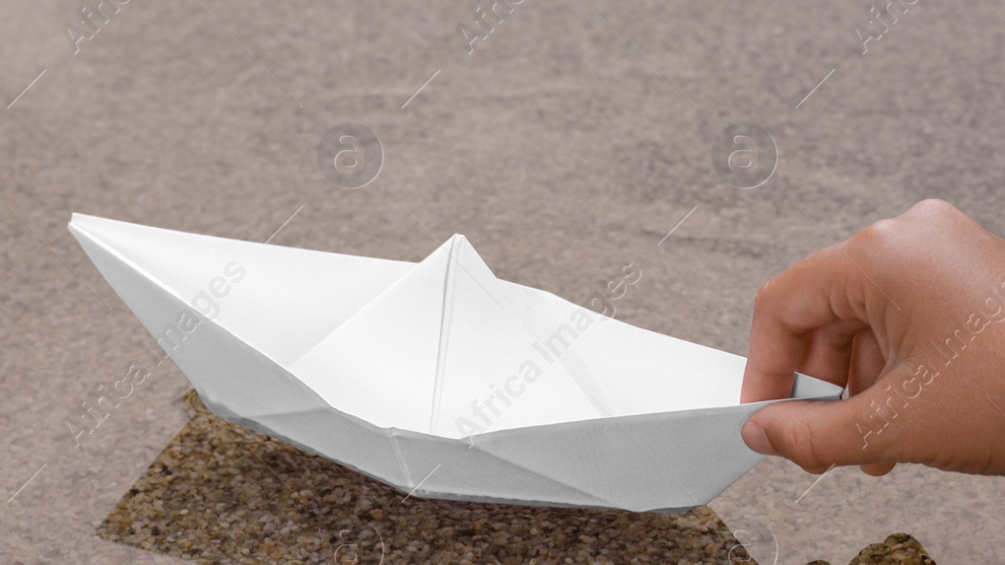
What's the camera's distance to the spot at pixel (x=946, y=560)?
~56.6 cm
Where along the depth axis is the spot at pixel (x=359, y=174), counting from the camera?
~74.0 cm
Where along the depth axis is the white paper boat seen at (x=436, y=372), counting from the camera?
~55.8 cm
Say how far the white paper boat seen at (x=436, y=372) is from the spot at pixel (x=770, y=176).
~22.2 cm
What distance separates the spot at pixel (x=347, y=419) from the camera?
~53.2 cm
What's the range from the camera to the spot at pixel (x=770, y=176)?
~73.6 cm
